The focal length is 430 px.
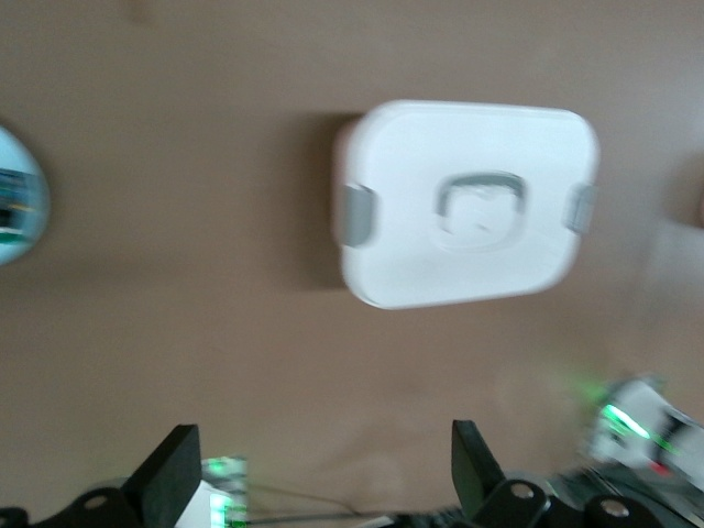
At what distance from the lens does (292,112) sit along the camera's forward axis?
0.548 m

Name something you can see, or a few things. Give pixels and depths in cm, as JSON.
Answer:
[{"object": "white box", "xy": [468, 202], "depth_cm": 50.8}]

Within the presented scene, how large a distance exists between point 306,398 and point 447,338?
0.272m

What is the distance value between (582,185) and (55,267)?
0.676 m

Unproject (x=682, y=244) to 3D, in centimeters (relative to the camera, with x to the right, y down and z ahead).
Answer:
(70.3, -5.1, 90.8)

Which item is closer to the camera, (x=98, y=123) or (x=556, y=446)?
(x=98, y=123)

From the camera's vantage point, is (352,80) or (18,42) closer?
(18,42)

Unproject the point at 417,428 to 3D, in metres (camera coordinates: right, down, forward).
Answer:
(0.122, 0.315, 0.837)

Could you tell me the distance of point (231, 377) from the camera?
0.656 metres

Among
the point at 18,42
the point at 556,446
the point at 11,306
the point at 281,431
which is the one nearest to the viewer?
the point at 18,42

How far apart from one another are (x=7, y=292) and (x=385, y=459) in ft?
2.223

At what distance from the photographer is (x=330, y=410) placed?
0.747 metres

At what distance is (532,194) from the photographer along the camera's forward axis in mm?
534

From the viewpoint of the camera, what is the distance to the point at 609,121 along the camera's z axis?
720 mm

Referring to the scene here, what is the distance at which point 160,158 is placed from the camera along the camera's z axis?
516 millimetres

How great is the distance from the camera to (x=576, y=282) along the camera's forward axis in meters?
0.838

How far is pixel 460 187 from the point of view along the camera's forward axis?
19.56 inches

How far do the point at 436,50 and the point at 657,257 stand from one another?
0.675 metres
